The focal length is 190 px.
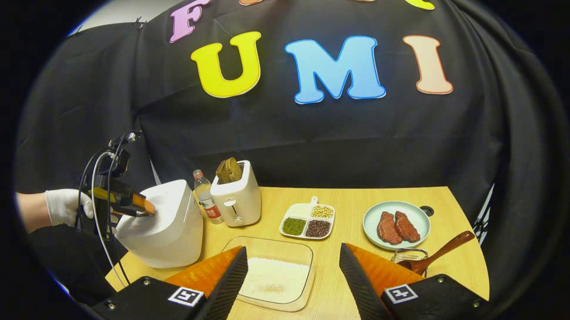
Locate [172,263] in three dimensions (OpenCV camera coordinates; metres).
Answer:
(-0.316, 0.314, 0.374)

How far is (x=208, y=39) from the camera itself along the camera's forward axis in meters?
0.636

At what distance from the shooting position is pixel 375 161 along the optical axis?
0.697 meters

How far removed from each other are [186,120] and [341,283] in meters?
0.949

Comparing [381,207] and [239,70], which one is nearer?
[381,207]

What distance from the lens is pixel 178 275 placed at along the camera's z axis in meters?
0.080

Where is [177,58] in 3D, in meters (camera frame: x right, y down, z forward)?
(-0.538, -0.583, 0.691)

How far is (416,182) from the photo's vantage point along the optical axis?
666mm

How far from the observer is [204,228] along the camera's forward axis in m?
0.566

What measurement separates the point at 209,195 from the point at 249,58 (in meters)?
0.599

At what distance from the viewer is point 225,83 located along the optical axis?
70.6 cm

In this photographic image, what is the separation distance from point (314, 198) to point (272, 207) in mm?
153

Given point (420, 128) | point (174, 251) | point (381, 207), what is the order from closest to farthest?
point (174, 251) < point (381, 207) < point (420, 128)

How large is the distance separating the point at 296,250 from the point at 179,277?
375mm

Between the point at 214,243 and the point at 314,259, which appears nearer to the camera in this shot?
the point at 314,259

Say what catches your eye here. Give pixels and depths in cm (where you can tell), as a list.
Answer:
- bottle (204, 193): 54.0 cm
- toaster (237, 199): 50.5 cm
- wooden spoon (437, 254): 19.7 cm
- wire chopstick holder (407, 255)
- cooker (162, 231): 34.8 cm

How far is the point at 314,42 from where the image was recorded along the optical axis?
1.899 feet

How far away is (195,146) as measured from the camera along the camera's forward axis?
34.34 inches
